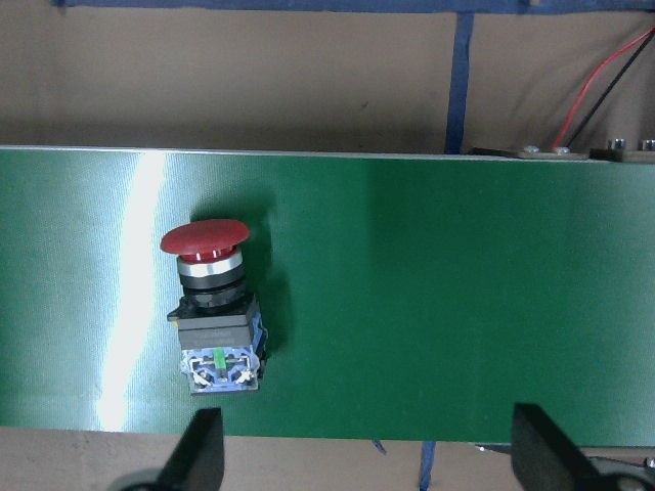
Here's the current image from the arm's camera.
In this image, the depth of the point at (x=484, y=269) is roughly 0.234 m.
Seen from the camera, the point at (x=539, y=263) lies at a depth of 0.233 m.
From the viewpoint of this photo, the point at (x=161, y=375) is 0.250 m away.
